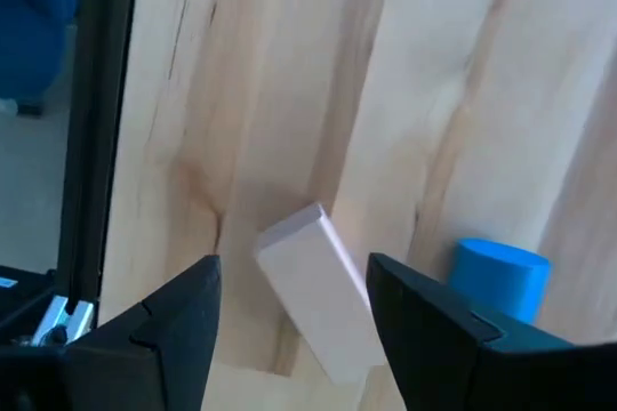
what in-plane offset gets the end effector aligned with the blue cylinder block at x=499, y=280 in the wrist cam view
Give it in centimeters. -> 7.5 cm right and 1.6 cm down.
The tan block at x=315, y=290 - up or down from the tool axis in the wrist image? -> Down.
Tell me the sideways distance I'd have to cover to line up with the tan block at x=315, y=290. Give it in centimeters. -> 0.9 cm right.
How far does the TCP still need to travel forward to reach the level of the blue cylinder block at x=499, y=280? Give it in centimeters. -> 2.0 cm.
